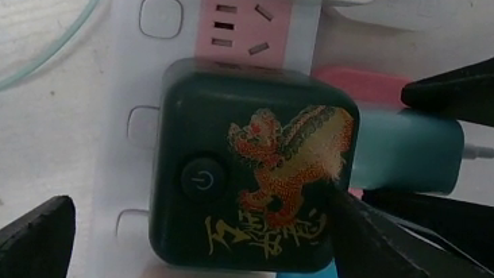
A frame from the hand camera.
If the robot visits the white power strip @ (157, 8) first and then the dark green cube adapter, which way does it travel between them, left or right? Return JSON.
=> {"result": "right"}
From this camera angle, which side of the white power strip should you avoid searching to find the dark green cube adapter: right or left? Return JSON.
=> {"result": "left"}
